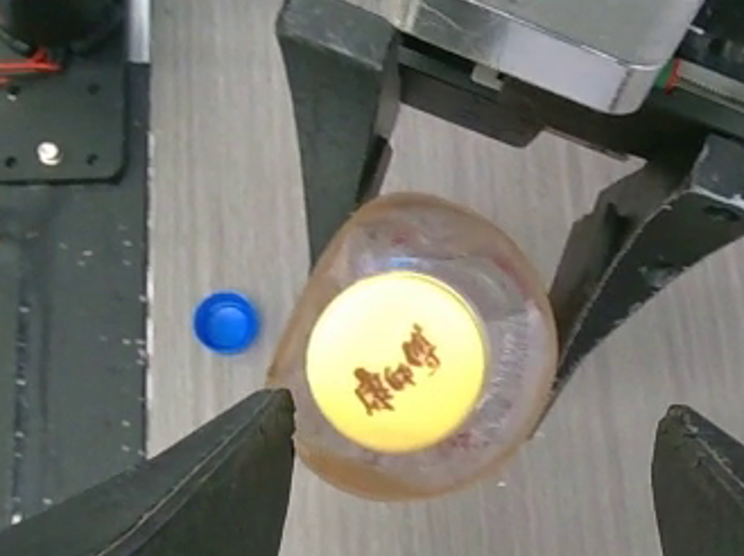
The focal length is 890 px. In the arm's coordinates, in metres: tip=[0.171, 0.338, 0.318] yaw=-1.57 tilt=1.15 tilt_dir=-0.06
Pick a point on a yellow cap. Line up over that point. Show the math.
Yellow cap: at (399, 344)
Going straight down, the gripper lands at: (468, 417)
Error right in the picture ≈ -0.013 m
Error up in the picture ≈ 0.011 m
Picture right, in the arm's axes = (cos(yaw), sin(yaw)) = (cos(-1.57), sin(-1.57)) = (0.001, -1.000)
Picture up, in the arm's axes = (-sin(yaw), cos(yaw)) = (1.000, 0.001)
Move = error right × picture right + error up × picture up = -0.013 × (0.001, -1.000) + 0.011 × (1.000, 0.001) = (0.011, 0.013) m
New position = tip + move = (0.171, 0.338) + (0.011, 0.013) = (0.182, 0.351) m
Distance to move = √(0.011² + 0.013²) = 0.017 m
Lined up before the move (within 0.02 m)? 0.017 < 0.02, so yes
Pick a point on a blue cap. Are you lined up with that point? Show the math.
Blue cap: at (227, 322)
Going straight down, the gripper lands at: (468, 417)
Error right in the picture ≈ -0.086 m
Error up in the picture ≈ 0.089 m
Picture right, in the arm's axes = (cos(yaw), sin(yaw)) = (cos(-1.57), sin(-1.57)) = (0.001, -1.000)
Picture up, in the arm's axes = (-sin(yaw), cos(yaw)) = (1.000, 0.001)
Move = error right × picture right + error up × picture up = -0.086 × (0.001, -1.000) + 0.089 × (1.000, 0.001) = (0.089, 0.086) m
New position = tip + move = (0.171, 0.338) + (0.089, 0.086) = (0.260, 0.424) m
Distance to move = √(0.089² + 0.086²) = 0.124 m
Lined up (within 0.02 m)? 0.124 ≥ 0.02, so no
